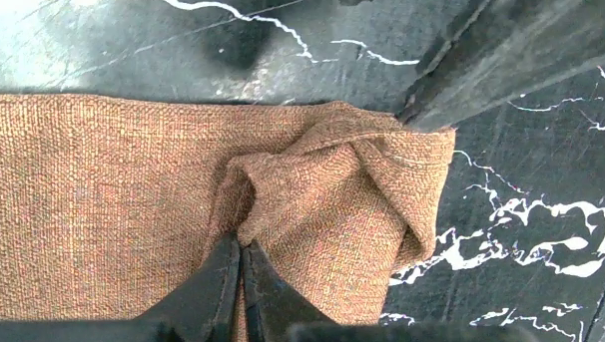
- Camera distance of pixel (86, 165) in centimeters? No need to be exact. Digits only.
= 12
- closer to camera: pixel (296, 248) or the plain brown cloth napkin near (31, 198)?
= plain brown cloth napkin near (31, 198)
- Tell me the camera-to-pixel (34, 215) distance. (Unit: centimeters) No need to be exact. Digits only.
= 12
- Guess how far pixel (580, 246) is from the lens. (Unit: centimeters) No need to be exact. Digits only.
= 23
